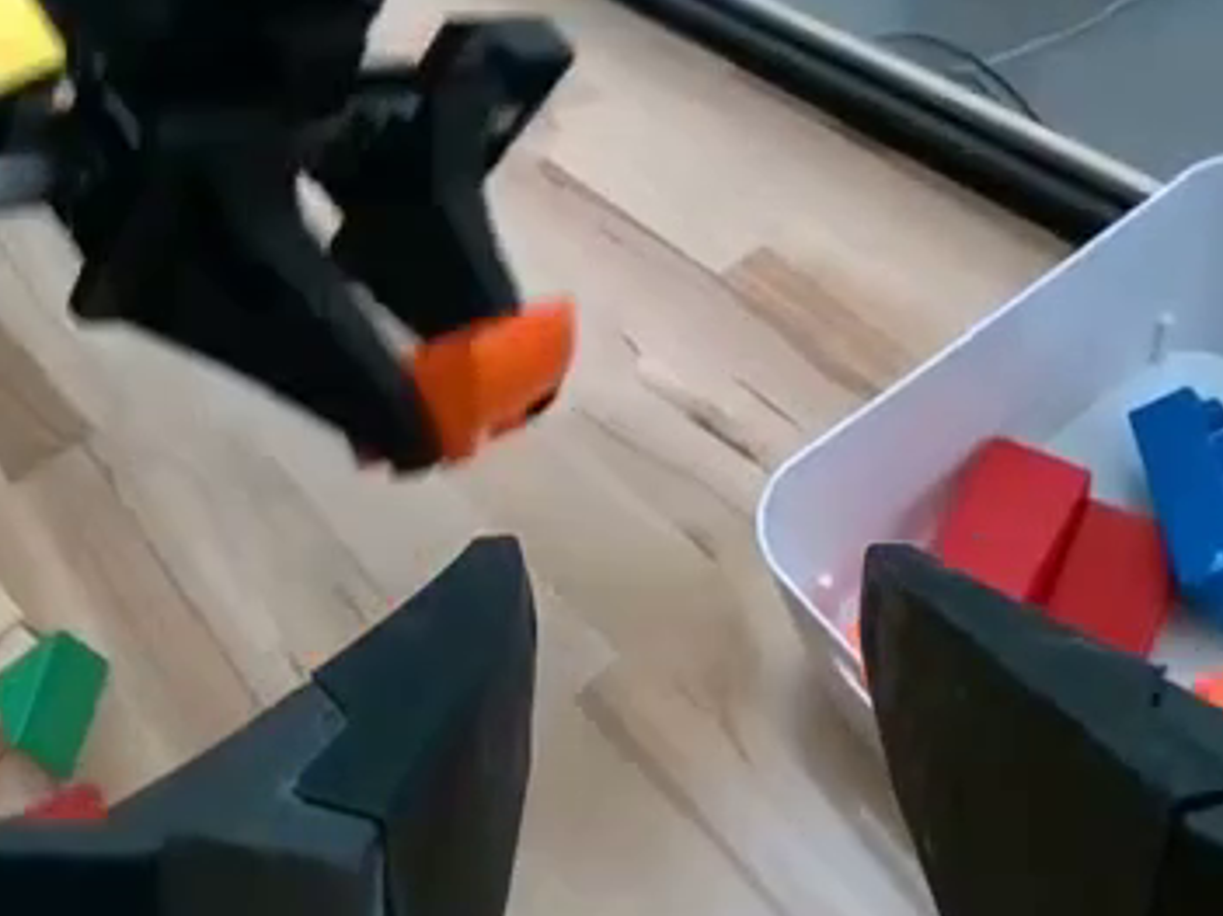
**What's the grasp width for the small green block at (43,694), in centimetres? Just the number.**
3.2

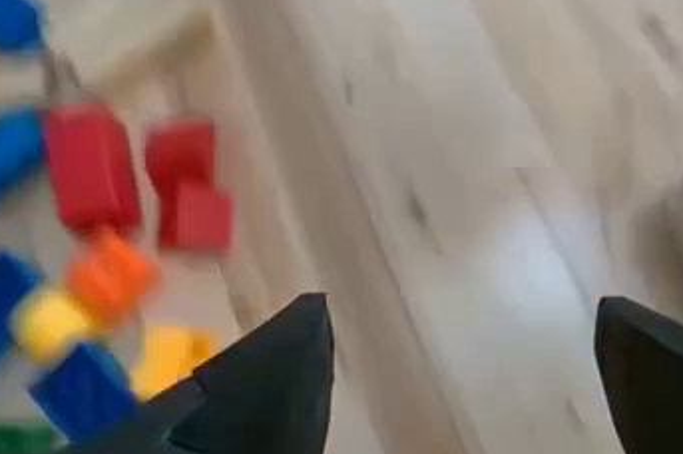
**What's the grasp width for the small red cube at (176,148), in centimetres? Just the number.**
3.6

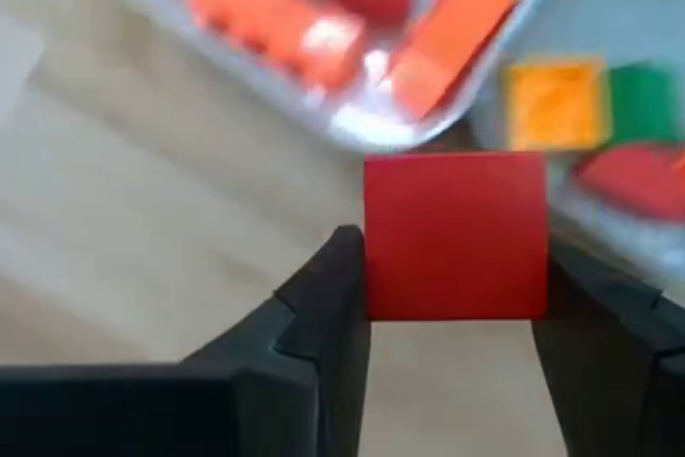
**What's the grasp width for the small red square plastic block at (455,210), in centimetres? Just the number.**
2.9

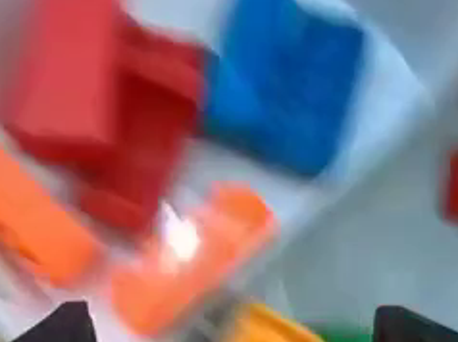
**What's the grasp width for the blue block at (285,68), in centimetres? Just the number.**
5.4

